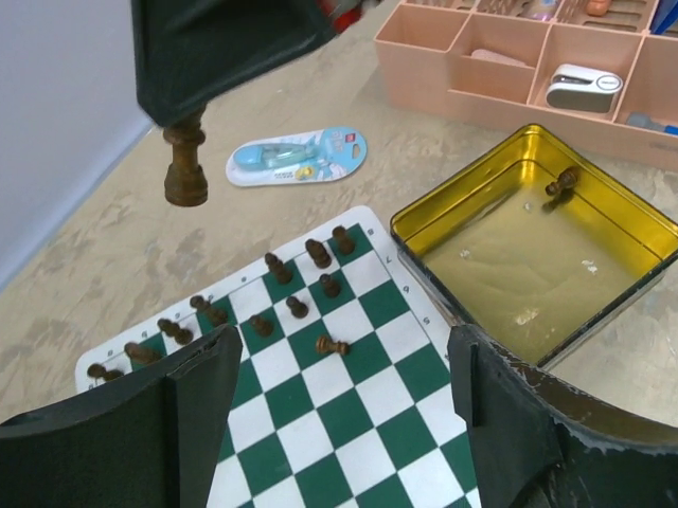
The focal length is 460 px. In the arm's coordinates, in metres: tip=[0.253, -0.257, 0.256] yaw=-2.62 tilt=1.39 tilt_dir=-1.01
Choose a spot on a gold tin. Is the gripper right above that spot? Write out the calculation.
Gold tin: at (537, 248)
Where the gripper would land: (432, 452)
Offset right in the picture ≈ 0.106 m
Offset up in the picture ≈ 0.167 m
Picture right, in the arm's axes = (cos(yaw), sin(yaw)) = (cos(-2.62), sin(-2.62)) = (-0.867, -0.498)
Picture up, in the arm's axes = (-sin(yaw), cos(yaw)) = (0.498, -0.867)
Move = offset right × picture right + offset up × picture up = 0.106 × (-0.867, -0.498) + 0.167 × (0.498, -0.867) = (-0.009, -0.198) m
Goal = tip + move = (0.253, -0.257) + (-0.009, -0.198) = (0.244, -0.455) m
Length of the move = √((-0.009)² + (-0.198)²) = 0.198 m
Lined up (within 0.02 m)? 0.198 ≥ 0.02, so no
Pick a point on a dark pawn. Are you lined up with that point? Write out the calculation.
Dark pawn: at (328, 283)
Where the gripper would land: (432, 452)
Offset right in the picture ≈ -0.081 m
Offset up in the picture ≈ 0.141 m
Picture right, in the arm's axes = (cos(yaw), sin(yaw)) = (cos(-2.62), sin(-2.62)) = (-0.867, -0.498)
Picture up, in the arm's axes = (-sin(yaw), cos(yaw)) = (0.498, -0.867)
Move = offset right × picture right + offset up × picture up = -0.081 × (-0.867, -0.498) + 0.141 × (0.498, -0.867) = (0.140, -0.082) m
Goal = tip + move = (0.253, -0.257) + (0.140, -0.082) = (0.393, -0.339) m
Length of the move = √(0.140² + (-0.082)²) = 0.162 m
Lined up (within 0.02 m)? 0.162 ≥ 0.02, so no
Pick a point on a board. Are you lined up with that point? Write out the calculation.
Board: at (346, 436)
Where the gripper would land: (432, 452)
Offset right in the picture ≈ -0.068 m
Offset up in the picture ≈ 0.014 m
Picture right, in the arm's axes = (cos(yaw), sin(yaw)) = (cos(-2.62), sin(-2.62)) = (-0.867, -0.498)
Picture up, in the arm's axes = (-sin(yaw), cos(yaw)) = (0.498, -0.867)
Move = offset right × picture right + offset up × picture up = -0.068 × (-0.867, -0.498) + 0.014 × (0.498, -0.867) = (0.066, 0.022) m
Goal = tip + move = (0.253, -0.257) + (0.066, 0.022) = (0.319, -0.235) m
Length of the move = √(0.066² + 0.022²) = 0.070 m
Lined up (within 0.02 m)? 0.070 ≥ 0.02, so no
